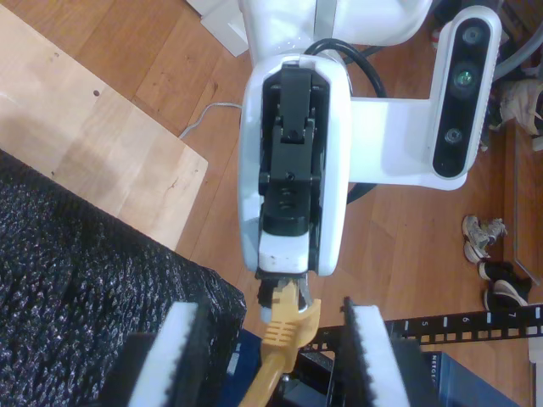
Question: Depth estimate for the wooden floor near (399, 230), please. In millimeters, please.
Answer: About 2581 millimeters

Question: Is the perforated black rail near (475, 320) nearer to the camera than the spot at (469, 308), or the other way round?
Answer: The perforated black rail near (475, 320)

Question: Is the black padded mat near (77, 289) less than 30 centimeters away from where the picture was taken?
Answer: Nope

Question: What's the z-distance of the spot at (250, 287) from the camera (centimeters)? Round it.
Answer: About 184 centimeters

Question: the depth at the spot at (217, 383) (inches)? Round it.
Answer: About 23 inches

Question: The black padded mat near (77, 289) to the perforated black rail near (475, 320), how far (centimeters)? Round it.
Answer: About 38 centimeters

